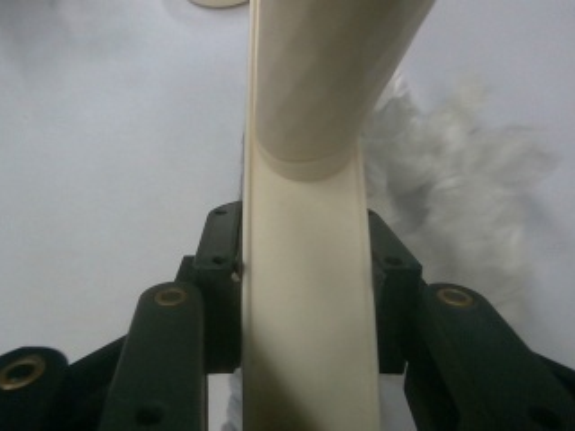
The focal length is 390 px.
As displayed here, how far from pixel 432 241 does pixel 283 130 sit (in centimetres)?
11.2

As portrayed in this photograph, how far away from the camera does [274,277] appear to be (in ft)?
0.266

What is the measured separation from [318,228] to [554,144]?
0.151 metres

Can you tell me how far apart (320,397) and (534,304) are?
122 millimetres

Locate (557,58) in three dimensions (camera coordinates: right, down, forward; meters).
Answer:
(0.129, -0.075, 0.199)

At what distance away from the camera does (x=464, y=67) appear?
0.652 feet

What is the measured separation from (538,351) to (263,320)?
0.126 m

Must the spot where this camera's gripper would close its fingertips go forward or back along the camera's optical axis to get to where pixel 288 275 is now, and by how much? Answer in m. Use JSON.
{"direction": "back", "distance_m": 0.031}

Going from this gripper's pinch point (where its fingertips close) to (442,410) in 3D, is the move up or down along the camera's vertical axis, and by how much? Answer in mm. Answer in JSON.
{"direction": "down", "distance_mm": 21}

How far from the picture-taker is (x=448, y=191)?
0.175 metres

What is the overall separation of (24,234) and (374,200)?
16.3 cm

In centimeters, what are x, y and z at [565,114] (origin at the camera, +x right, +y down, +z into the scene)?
(12.5, -4.6, 18.8)

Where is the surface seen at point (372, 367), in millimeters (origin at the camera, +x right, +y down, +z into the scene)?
(16, 29, 76)

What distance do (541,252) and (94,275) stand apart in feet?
0.614

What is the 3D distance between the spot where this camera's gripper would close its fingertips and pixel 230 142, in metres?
0.090

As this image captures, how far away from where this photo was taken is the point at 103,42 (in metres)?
0.214

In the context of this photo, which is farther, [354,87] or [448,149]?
[448,149]

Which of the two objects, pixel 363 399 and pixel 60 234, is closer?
pixel 363 399

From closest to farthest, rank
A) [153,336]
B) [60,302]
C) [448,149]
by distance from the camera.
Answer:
[153,336]
[60,302]
[448,149]

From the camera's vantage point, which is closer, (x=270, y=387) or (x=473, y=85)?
(x=270, y=387)

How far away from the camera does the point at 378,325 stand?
3.21 inches

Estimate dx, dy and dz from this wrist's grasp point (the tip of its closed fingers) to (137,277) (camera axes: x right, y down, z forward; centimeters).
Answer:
(-6.4, 1.9, 5.2)

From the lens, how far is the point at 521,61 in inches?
7.83

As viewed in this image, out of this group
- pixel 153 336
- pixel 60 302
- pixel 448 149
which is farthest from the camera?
pixel 448 149

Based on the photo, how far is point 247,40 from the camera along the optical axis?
0.685ft

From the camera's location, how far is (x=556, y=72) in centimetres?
19.6

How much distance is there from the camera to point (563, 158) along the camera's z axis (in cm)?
18.0
